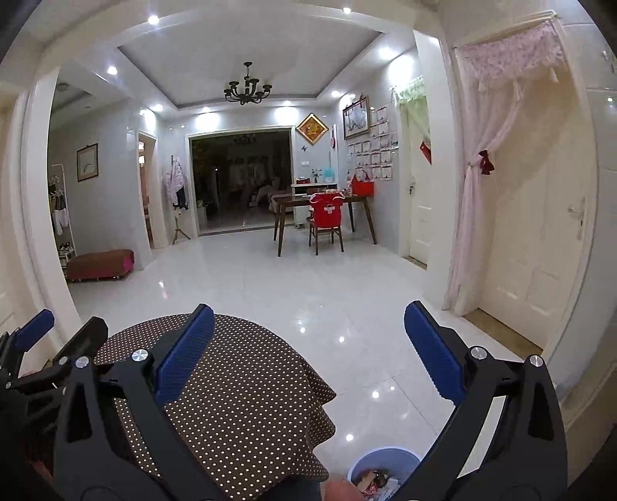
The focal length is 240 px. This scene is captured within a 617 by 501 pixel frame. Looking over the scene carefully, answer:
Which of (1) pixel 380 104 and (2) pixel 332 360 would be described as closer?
(2) pixel 332 360

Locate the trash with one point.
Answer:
(376,481)

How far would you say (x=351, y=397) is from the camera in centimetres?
103.3

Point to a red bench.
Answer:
(100,264)

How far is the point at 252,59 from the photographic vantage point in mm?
2520

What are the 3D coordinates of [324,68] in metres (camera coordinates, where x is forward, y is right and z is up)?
(3.013, 0.248, 2.650)

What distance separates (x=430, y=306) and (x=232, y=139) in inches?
204.21

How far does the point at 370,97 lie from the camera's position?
10.162 ft

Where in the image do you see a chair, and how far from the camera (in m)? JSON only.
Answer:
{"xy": [325, 222], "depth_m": 3.213}

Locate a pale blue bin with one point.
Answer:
(386, 459)

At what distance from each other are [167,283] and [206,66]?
295.6cm

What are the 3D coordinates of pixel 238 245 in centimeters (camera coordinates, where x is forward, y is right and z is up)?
(399.6, -120.9, -11.5)

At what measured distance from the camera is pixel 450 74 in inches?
47.29

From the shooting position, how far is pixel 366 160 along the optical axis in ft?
11.784

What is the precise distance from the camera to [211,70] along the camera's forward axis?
2.598 m

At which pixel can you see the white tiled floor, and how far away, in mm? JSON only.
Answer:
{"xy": [289, 277], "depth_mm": 2629}

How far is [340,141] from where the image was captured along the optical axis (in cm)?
441.7

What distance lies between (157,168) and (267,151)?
255.5 cm

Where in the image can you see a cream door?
(540,250)

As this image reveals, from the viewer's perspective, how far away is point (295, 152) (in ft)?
15.904

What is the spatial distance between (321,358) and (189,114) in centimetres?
497.0

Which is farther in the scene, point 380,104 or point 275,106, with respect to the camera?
point 275,106
